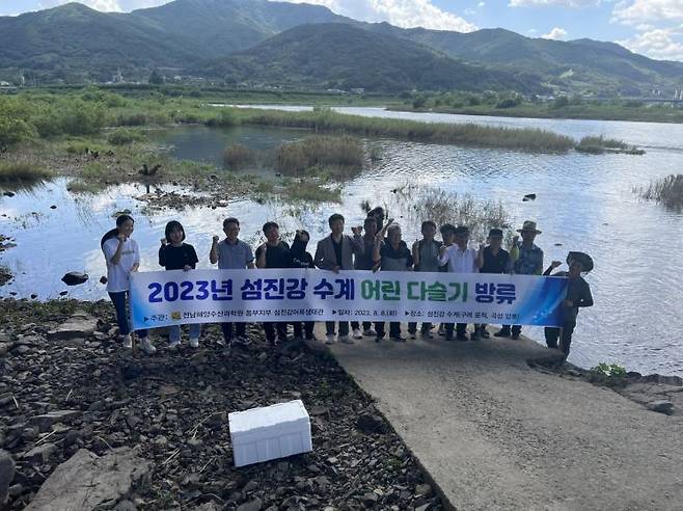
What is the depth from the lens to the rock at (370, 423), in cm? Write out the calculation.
Edges: (356, 422), (385, 426)
True size parallel to the image plane ≈ 37.4 cm
Size in pixels = √((385 - 356)² + (426 - 422)²) = 29 px
Focal length ≈ 540 px
Depth = focal length × true size / size in pixels = 540 × 37.4 / 29 = 696.4 cm
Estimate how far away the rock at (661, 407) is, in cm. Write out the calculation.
Edges: (648, 403), (674, 410)
True size parallel to the image plane ≈ 38.8 cm
Size in pixels = √((674 - 648)² + (410 - 403)²) = 27 px
Depth = focal length × true size / size in pixels = 540 × 38.8 / 27 = 776.0 cm
